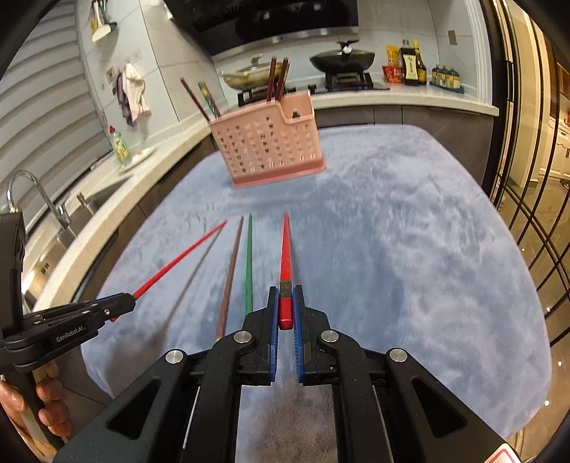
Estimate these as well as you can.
Seen from the camera, the spot at pixel (236, 293) lies at a depth of 24.5 cm.
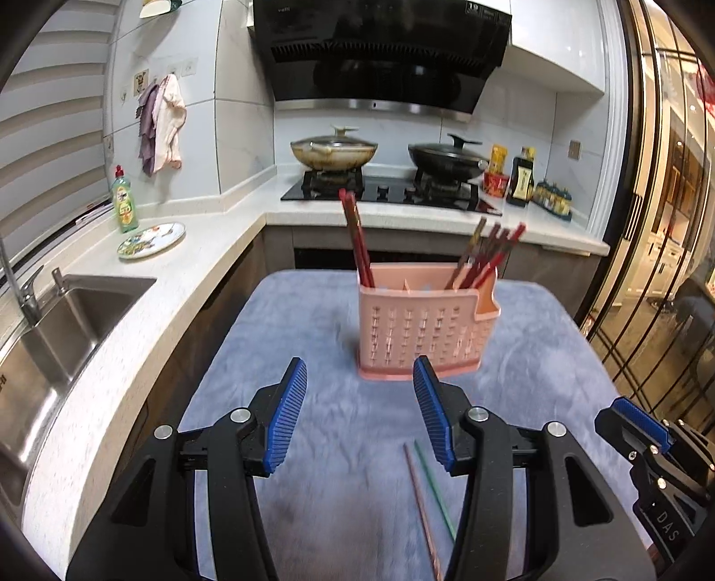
Seen from the camera, the spot at pixel (182, 275) lies at a depth of 45.0 cm.
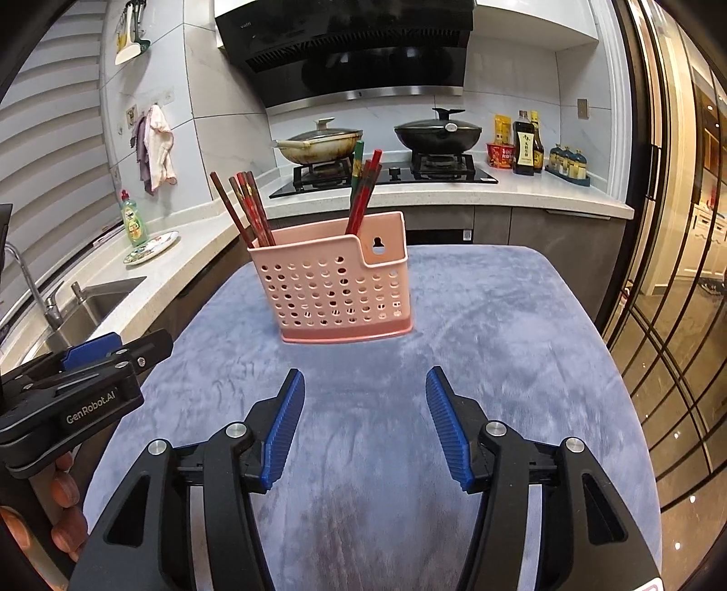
Seen from the camera, the spot at pixel (560, 304) lies at a depth of 36.9 cm.
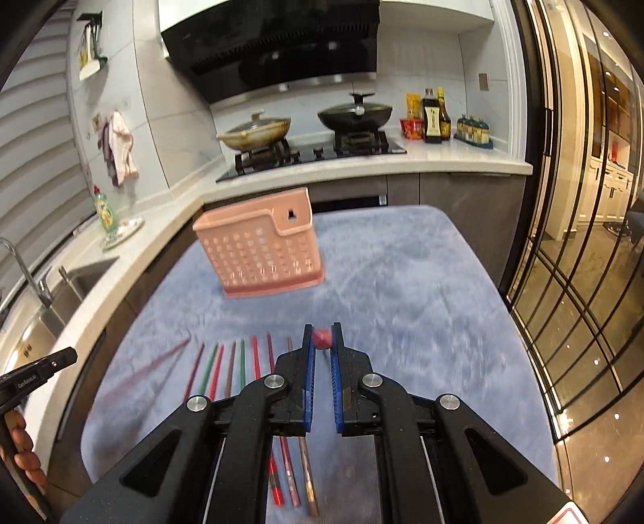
Seen from the camera, the spot at pixel (488, 102) lies at a depth of 81.1 cm.
